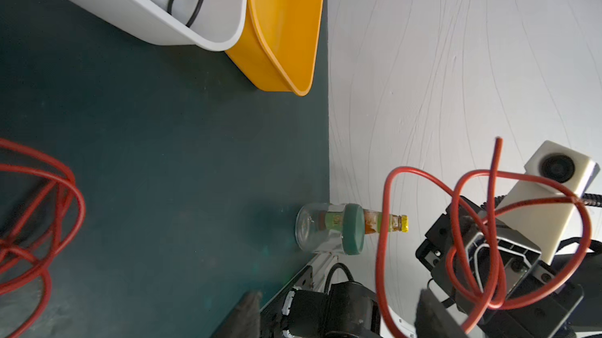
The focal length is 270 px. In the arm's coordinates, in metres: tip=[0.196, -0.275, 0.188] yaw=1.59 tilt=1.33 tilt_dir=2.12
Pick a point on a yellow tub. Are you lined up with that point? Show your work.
Yellow tub: pixel (264, 57)
Spot straight below the gripper: (3, 264)
Offset right in the image: about 0.163 m
Offset up in the image: about 0.157 m
Image right, in the arm's axes = (cos(yaw), sin(yaw)) = (cos(1.59), sin(1.59)) = (-0.019, 1.000)
Image up, in the arm's axes = (-sin(yaw), cos(yaw)) = (-1.000, -0.019)
Move = offset right * image right + offset up * image up = 0.163 * (-0.019, 1.000) + 0.157 * (-1.000, -0.019) = (-0.160, 0.160) m
New position = tip + move = (0.196, -0.275) + (-0.160, 0.160) = (0.036, -0.115) m
Length of the move = sqrt((-0.160)^2 + 0.160^2) = 0.226 m
Lined up (within 0.02 m)? 0.226 >= 0.02, so no
